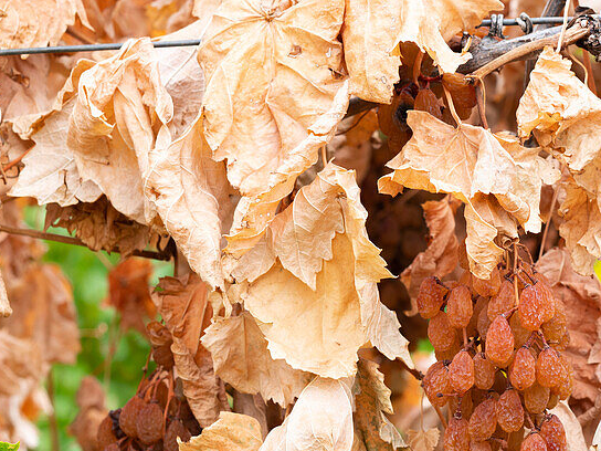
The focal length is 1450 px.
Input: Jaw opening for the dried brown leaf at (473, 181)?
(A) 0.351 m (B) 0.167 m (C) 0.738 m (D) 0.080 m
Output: D
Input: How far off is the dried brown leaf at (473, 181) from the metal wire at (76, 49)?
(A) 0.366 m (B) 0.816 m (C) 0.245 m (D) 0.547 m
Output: C
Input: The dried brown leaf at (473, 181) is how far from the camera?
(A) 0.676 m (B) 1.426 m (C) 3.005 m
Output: A
